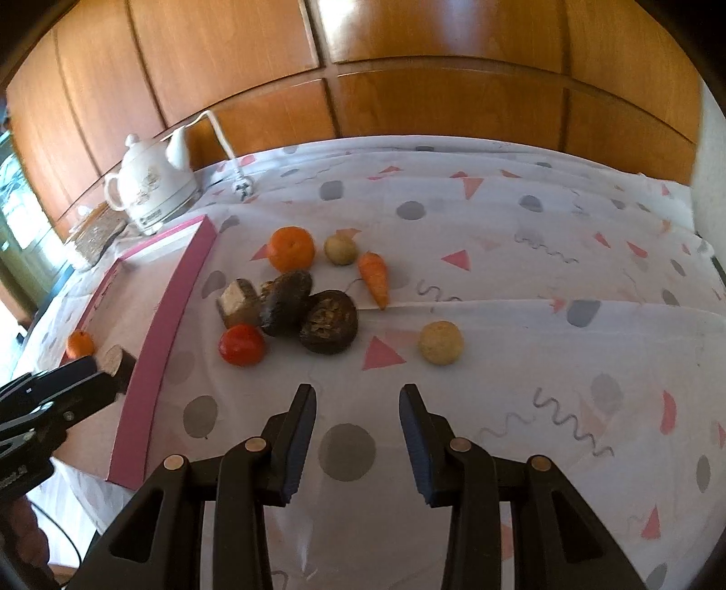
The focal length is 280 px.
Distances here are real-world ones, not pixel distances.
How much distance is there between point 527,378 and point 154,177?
0.56 m

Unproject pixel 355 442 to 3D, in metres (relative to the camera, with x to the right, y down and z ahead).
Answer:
(-0.001, 0.066, 0.137)

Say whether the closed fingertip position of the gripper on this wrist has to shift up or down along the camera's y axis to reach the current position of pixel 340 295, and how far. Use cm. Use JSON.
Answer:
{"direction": "up", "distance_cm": 5.0}

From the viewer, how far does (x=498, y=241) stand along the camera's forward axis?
0.23 m

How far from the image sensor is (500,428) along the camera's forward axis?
127 millimetres

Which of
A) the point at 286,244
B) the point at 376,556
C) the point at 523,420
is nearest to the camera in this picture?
the point at 376,556

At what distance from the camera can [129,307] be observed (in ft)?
0.82

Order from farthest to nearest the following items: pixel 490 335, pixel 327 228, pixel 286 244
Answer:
1. pixel 327 228
2. pixel 286 244
3. pixel 490 335

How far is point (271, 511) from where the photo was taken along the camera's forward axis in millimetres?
115

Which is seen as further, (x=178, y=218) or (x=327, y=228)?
(x=178, y=218)

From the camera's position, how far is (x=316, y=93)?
345 mm

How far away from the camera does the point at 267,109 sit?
37.3 centimetres

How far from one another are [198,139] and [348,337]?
21.97 inches

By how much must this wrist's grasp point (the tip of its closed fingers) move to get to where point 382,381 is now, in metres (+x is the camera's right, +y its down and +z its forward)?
(0.014, 0.001, 0.030)

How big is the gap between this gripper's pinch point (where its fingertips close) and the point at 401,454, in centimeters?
4.0

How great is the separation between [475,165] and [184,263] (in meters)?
0.38

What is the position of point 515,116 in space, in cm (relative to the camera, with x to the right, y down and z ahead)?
(24.7, -31.3, 30.0)

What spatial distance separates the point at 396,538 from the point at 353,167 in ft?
1.33

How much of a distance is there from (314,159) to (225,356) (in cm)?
37.0

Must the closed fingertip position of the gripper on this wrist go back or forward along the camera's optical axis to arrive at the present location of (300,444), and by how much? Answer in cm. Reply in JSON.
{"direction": "back", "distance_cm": 4.3}

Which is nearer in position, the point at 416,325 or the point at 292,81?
the point at 416,325

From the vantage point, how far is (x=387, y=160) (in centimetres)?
35.8

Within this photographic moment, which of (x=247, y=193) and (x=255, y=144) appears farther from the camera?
(x=255, y=144)

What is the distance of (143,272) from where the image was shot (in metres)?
0.29

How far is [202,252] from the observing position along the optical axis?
0.27m

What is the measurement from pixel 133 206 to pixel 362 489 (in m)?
0.54

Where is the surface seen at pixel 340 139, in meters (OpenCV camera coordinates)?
(-0.026, -0.288, 0.386)
